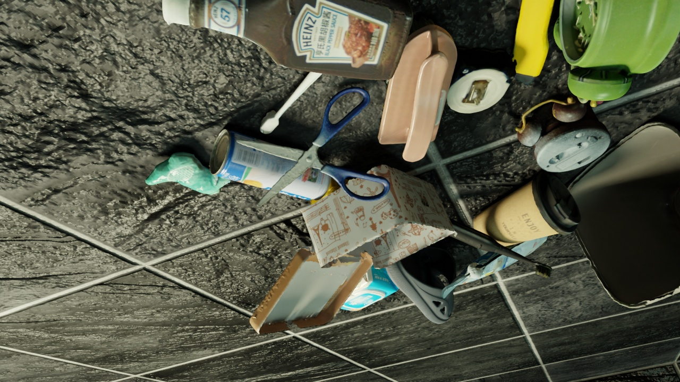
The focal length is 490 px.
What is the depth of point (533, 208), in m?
0.660
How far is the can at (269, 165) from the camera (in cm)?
56.7
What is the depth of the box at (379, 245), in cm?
64.9
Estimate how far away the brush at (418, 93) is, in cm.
47.7
